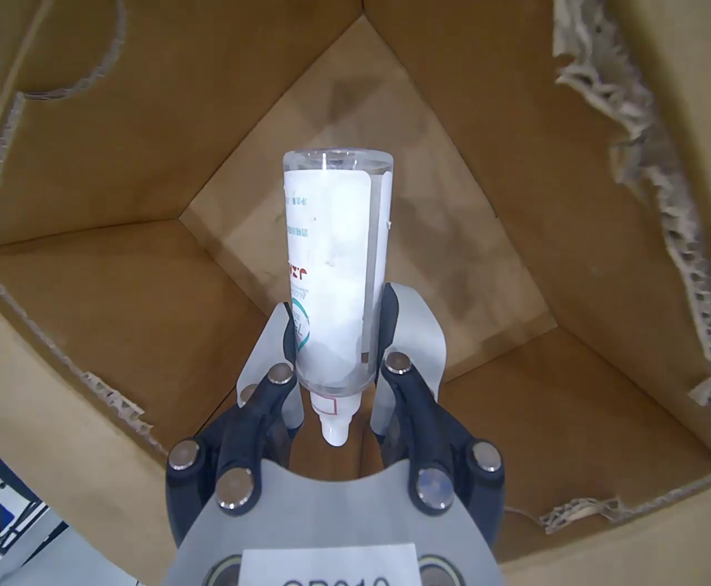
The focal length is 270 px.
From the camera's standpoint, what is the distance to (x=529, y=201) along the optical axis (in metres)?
0.146

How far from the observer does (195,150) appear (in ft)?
0.608

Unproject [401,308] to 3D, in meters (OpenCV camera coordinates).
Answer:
(0.024, 0.004, 0.104)

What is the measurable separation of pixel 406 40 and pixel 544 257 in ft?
0.532

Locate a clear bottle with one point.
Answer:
[333,250]

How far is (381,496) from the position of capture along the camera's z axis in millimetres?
65

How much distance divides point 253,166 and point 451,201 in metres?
0.169

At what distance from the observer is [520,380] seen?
0.741ft

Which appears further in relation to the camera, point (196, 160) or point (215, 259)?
point (215, 259)

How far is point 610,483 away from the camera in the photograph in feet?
0.449

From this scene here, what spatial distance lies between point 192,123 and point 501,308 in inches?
10.90

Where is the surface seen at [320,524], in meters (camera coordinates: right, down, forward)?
(-0.004, 0.051, 0.062)

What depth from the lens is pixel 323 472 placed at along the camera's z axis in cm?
23.2

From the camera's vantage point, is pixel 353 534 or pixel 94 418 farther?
pixel 94 418

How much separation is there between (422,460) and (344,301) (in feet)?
0.179

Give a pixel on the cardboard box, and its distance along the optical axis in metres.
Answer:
(499, 222), 0.214 metres

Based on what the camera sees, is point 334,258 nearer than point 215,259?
Yes

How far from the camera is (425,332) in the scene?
98 mm

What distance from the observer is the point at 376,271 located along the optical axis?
0.102m
